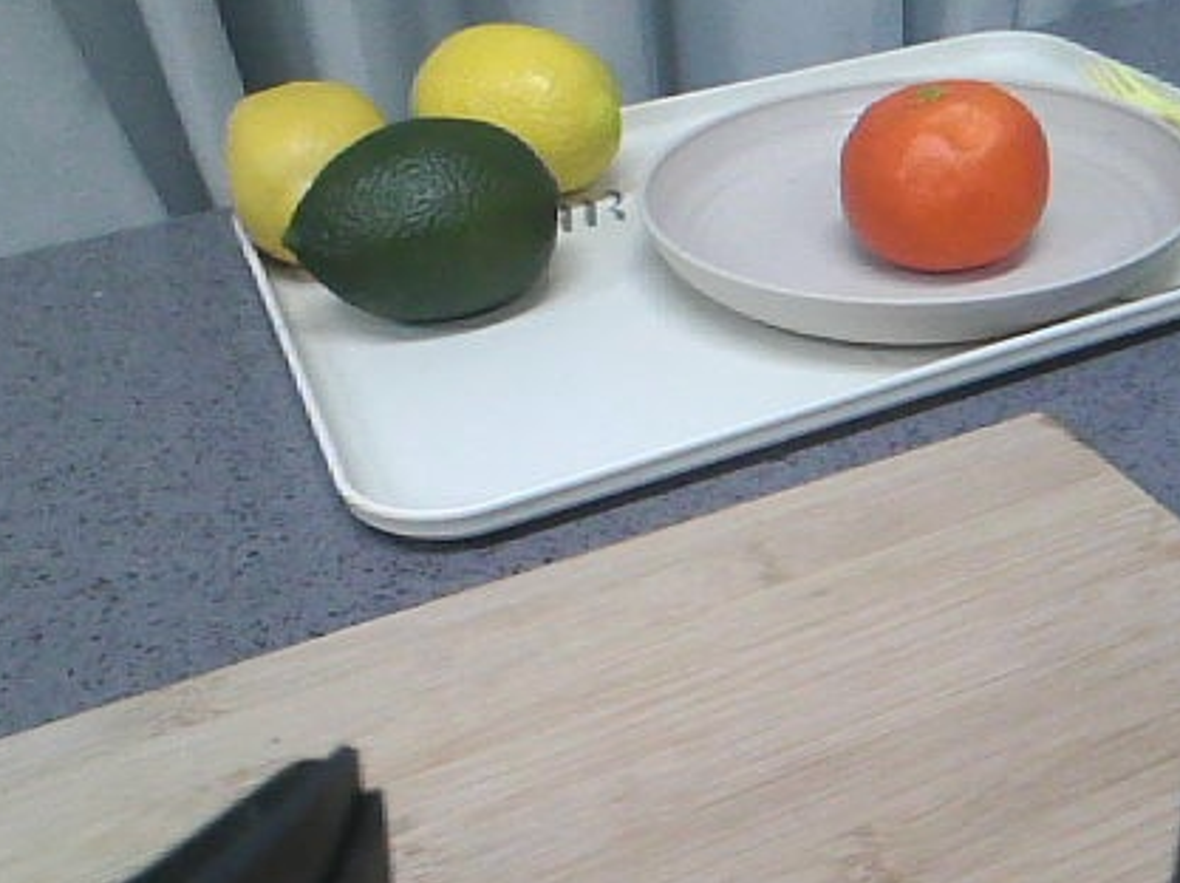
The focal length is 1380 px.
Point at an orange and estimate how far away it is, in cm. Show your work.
Pixel: (946, 159)
Edge pixels: (841, 175), (1048, 175)
Span in pixels = 1048 - 841 = 207 px
Physical span: about 6.7 cm
Depth = focal length * physical span / span in pixels = 1380 * 6.7 / 207 = 44.7 cm
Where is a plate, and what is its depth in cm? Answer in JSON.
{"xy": [739, 202], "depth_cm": 54.3}
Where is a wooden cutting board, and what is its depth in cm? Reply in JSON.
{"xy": [785, 791], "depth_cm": 28.0}
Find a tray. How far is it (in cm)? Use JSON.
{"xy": [615, 386], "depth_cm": 43.3}
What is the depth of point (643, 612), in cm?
32.7
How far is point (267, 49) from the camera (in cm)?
58.7
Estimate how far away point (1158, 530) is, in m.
0.340
